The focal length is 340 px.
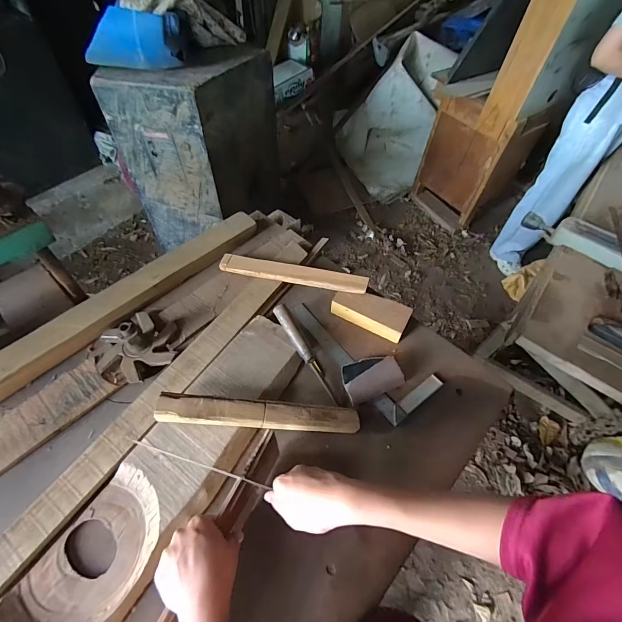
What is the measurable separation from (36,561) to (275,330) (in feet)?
1.514

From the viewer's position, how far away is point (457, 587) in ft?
3.516

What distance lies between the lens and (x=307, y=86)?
2254 mm

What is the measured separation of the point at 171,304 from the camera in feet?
2.321

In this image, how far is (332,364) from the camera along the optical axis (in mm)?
645

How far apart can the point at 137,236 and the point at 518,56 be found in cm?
197.2

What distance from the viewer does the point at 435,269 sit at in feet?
6.039

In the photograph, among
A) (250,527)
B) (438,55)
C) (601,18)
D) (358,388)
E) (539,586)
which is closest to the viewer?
(539,586)

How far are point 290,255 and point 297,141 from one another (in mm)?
1998

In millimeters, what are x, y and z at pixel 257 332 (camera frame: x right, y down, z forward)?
(-101, 41, 645)

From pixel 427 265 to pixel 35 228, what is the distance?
5.526ft

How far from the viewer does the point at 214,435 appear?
53.5 cm

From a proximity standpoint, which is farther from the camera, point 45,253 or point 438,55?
point 438,55

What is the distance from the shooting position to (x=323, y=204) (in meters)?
2.094

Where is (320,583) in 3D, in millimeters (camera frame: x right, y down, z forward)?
(13, 362, 459)

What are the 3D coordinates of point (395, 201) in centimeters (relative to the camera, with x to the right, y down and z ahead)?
(52.5, -67.9, 213.3)

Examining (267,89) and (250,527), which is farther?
(267,89)

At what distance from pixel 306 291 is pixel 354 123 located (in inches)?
73.87

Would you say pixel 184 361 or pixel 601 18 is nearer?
pixel 184 361

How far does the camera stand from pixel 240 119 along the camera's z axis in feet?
4.096

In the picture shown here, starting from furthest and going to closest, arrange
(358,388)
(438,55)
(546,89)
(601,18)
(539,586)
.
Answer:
(438,55) → (546,89) → (601,18) → (358,388) → (539,586)

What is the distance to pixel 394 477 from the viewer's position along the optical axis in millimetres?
547

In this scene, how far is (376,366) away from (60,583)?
519mm
